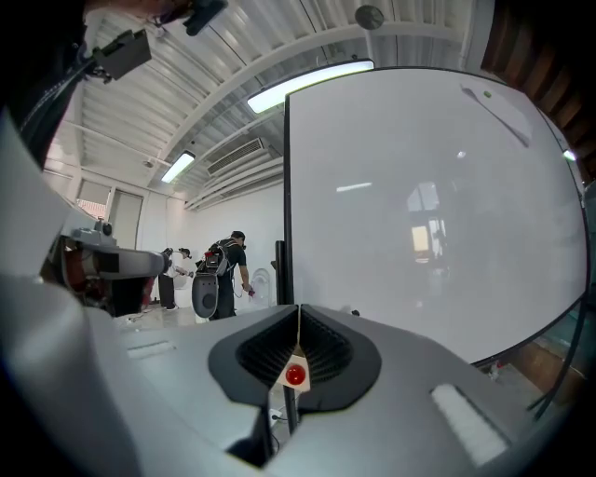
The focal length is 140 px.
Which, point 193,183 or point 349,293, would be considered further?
point 193,183

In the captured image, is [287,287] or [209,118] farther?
[209,118]

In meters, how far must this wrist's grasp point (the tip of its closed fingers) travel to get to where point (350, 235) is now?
0.206

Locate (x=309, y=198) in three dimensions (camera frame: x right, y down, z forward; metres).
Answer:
(0.022, -0.087, 0.317)

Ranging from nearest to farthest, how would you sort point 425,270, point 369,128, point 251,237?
point 425,270, point 369,128, point 251,237

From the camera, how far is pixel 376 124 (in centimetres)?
26.7

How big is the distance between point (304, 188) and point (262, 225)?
2.219m

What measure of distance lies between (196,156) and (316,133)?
2.719 m

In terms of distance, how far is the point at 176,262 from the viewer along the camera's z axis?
9.684 ft

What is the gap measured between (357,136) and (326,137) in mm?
78

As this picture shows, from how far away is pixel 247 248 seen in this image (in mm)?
2481

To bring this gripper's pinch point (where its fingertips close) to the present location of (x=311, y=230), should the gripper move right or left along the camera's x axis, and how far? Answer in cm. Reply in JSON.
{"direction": "right", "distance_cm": 3.2}

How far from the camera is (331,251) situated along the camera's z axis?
0.285m

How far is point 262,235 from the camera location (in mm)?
2408

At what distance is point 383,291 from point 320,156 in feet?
1.087

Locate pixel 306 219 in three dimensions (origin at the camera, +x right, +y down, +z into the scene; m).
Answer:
(0.015, -0.039, 0.314)

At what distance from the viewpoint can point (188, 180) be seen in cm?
252.3

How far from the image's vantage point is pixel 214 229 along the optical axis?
290.5 centimetres

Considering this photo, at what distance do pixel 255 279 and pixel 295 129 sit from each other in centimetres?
193.2

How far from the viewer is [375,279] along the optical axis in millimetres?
244

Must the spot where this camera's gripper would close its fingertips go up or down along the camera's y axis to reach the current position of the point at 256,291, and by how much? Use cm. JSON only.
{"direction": "down", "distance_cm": 72.6}

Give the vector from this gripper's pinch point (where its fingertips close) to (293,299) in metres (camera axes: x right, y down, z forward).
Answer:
(-0.007, 0.090, 0.196)

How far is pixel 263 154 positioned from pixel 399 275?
7.341ft

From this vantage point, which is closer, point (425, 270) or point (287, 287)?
point (425, 270)

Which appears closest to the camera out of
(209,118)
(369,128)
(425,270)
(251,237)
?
(425,270)

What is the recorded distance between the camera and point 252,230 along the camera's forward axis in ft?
8.190

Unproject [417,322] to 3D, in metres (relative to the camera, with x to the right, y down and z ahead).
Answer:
(0.226, 0.166, 0.198)
